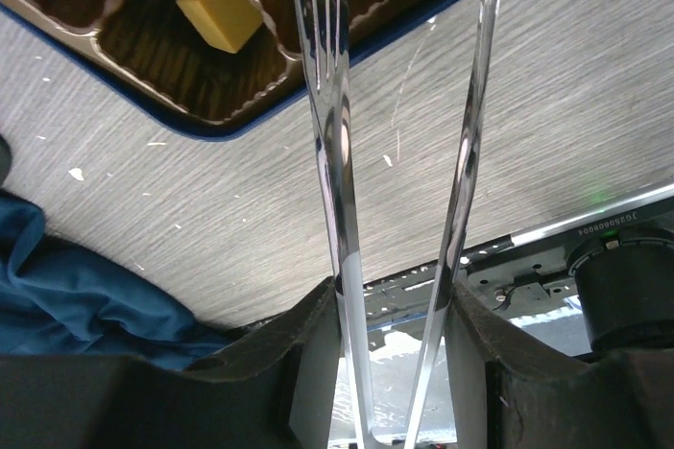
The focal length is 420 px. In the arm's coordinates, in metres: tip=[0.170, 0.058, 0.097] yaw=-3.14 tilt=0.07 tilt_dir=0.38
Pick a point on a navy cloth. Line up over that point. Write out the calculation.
Navy cloth: pixel (78, 307)
Going straight down, the gripper lands at: (405, 127)
Offset right in the picture ~ -0.258 m
Offset up in the picture ~ -0.167 m
Picture right, in the arm's axes = (cos(yaw), sin(yaw)) = (cos(-3.14), sin(-3.14)) = (-1.000, -0.002)
Picture up, in the arm's axes = (-sin(yaw), cos(yaw)) = (0.002, -1.000)
Move = offset right * picture right + offset up * picture up = -0.258 * (-1.000, -0.002) + (-0.167) * (0.002, -1.000) = (0.258, 0.168) m
Goal = tip + move = (0.170, 0.058) + (0.258, 0.168) = (0.428, 0.226) m
Length of the move = sqrt(0.258**2 + 0.168**2) = 0.308 m
Lined up before moving (within 0.02 m)? 0.308 >= 0.02, so no
